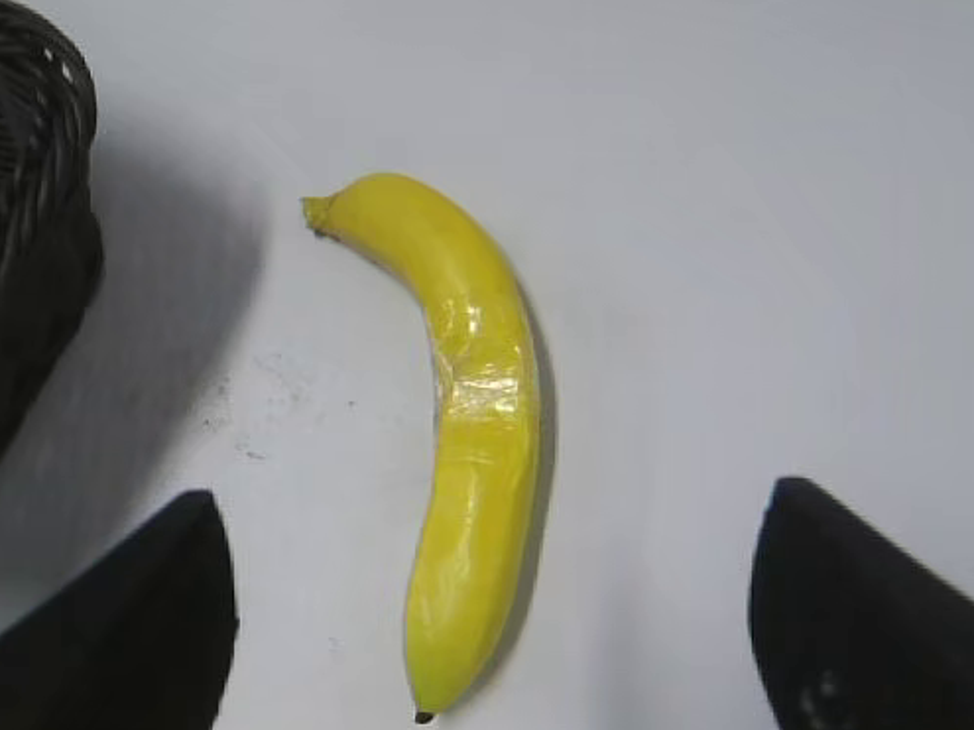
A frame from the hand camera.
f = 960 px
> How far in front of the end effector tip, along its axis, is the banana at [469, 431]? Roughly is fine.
About 16 cm, forward only.
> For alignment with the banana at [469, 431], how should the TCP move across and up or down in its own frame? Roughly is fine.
You'd move 1 cm to the left and 7 cm down.
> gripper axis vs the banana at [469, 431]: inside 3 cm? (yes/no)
no
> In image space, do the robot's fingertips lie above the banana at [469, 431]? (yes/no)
No.
